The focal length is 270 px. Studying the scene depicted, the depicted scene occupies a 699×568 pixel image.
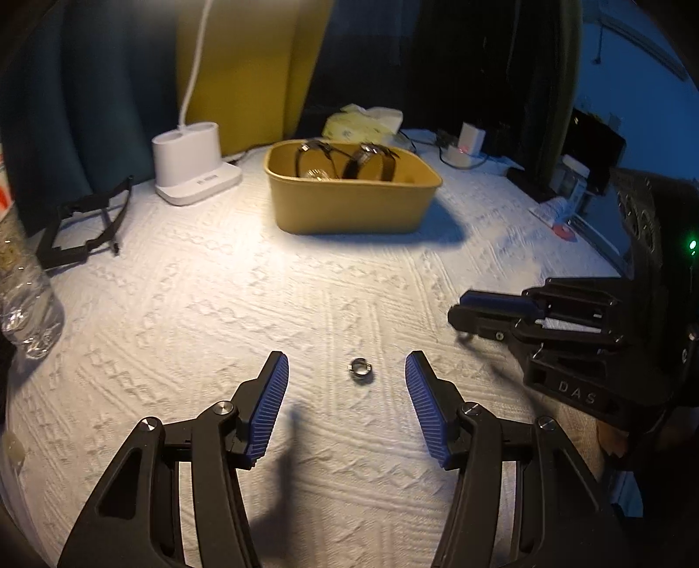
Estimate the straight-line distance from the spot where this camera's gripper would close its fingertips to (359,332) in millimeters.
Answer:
40

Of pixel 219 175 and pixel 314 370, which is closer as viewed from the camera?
pixel 314 370

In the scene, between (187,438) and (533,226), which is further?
(533,226)

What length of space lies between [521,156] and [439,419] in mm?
1108

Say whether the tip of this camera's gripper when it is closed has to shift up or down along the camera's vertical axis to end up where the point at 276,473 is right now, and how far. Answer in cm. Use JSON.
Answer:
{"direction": "down", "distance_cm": 5.4}

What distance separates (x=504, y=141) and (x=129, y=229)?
26.02 inches

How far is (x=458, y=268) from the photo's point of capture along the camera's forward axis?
22.8 cm

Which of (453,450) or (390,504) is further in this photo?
(390,504)

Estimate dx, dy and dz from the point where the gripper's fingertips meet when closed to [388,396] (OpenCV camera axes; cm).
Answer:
(2.4, 2.6, 0.9)

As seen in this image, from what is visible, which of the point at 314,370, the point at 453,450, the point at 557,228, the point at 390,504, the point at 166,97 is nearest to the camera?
the point at 453,450

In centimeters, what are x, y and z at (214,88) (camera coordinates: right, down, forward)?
(-18.4, -27.6, 26.7)

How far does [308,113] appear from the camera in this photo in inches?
16.80

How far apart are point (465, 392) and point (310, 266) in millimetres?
143

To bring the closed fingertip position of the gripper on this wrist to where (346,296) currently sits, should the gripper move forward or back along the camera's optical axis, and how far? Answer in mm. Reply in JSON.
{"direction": "forward", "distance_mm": 58}

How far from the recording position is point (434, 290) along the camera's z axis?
204 millimetres

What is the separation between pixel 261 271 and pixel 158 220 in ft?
0.494

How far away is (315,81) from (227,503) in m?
0.552

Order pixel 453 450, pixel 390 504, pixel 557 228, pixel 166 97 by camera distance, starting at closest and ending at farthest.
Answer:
pixel 453 450, pixel 390 504, pixel 166 97, pixel 557 228

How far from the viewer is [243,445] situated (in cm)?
6.6

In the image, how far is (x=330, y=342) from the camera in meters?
0.160

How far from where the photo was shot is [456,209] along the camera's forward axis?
311mm

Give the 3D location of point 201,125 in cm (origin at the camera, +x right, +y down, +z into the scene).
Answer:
(-19.0, -21.1, 27.0)

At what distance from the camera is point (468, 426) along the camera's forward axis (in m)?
0.070

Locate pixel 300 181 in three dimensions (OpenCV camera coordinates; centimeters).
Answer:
(-3.4, -7.9, 19.1)

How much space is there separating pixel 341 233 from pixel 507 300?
152 mm

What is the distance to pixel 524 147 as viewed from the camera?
762 mm

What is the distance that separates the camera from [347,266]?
210 millimetres
